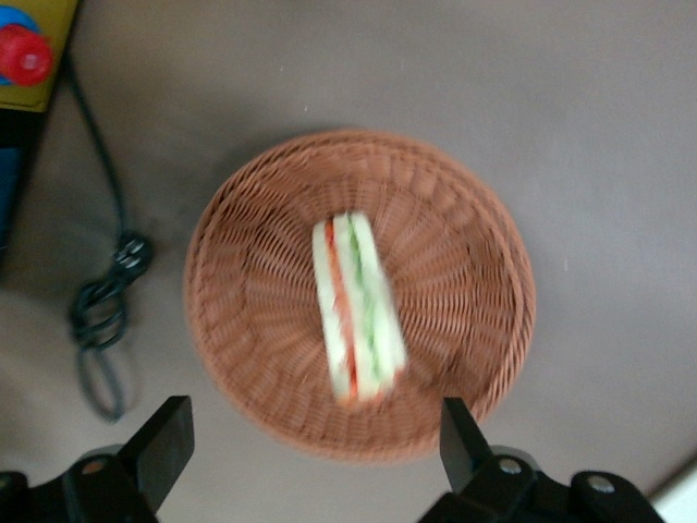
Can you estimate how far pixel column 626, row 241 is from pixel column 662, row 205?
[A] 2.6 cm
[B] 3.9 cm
B
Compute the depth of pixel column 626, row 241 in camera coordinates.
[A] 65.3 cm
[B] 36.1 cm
B
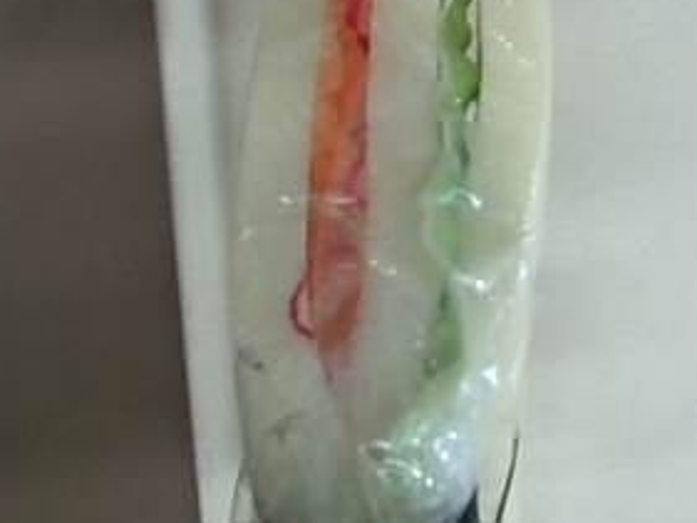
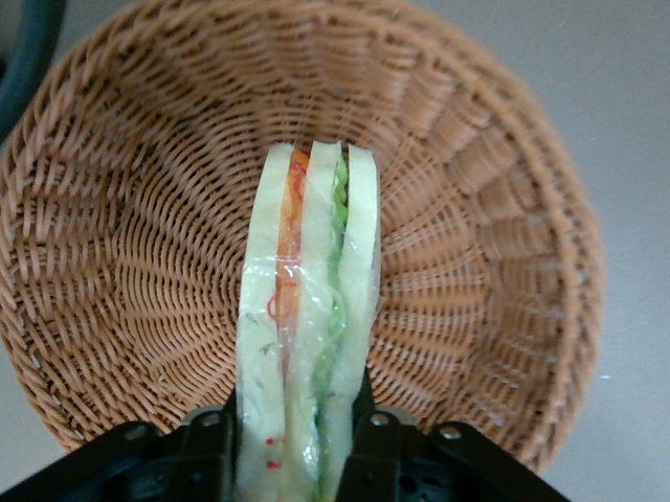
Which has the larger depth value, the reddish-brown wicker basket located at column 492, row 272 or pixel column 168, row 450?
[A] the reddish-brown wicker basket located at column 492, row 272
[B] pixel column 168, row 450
A
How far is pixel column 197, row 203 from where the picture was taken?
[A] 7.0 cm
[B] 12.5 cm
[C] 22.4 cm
C
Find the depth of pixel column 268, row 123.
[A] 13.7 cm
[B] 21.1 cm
B
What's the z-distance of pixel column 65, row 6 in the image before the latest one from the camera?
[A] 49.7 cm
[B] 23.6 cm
B
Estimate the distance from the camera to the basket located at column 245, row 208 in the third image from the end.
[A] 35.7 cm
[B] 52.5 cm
A
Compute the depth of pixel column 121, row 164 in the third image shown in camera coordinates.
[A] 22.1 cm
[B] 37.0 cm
A
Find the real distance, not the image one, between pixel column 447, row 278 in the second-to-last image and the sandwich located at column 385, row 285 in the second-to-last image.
0.8 cm.
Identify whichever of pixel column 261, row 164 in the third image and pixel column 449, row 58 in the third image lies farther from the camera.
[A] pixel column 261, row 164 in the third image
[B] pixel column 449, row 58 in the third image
A
